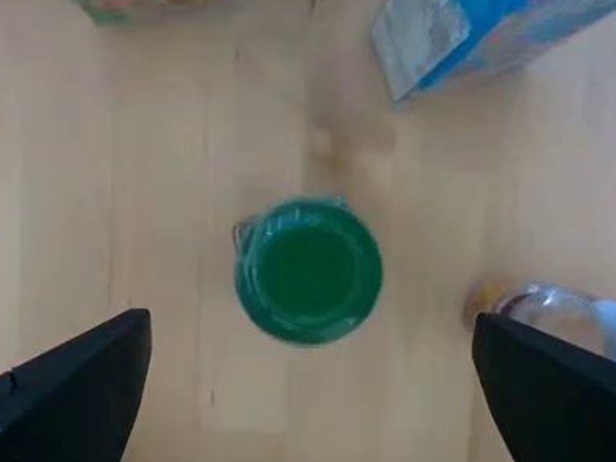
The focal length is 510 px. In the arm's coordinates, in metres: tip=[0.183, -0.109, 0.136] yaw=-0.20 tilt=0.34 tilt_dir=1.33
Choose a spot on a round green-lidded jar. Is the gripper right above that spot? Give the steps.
Round green-lidded jar: at (309, 257)
Going straight down, the gripper lands at: (296, 307)
Error right in the image ≈ 0.004 m
Error up in the image ≈ 0.015 m
Image right, in the arm's axes = (cos(yaw), sin(yaw)) = (cos(-0.20), sin(-0.20)) = (0.980, -0.199)
Image up, in the arm's axes = (-sin(yaw), cos(yaw)) = (0.199, 0.980)
Move = error right × image right + error up × image up = 0.004 × (0.980, -0.199) + 0.015 × (0.199, 0.980) = (0.007, 0.014) m
Target = tip + move = (0.183, -0.109) + (0.007, 0.014) = (0.190, -0.095) m
Distance to move = √(0.007² + 0.014²) = 0.016 m
Lined up (within 0.02 m)? 0.016 < 0.02, so yes
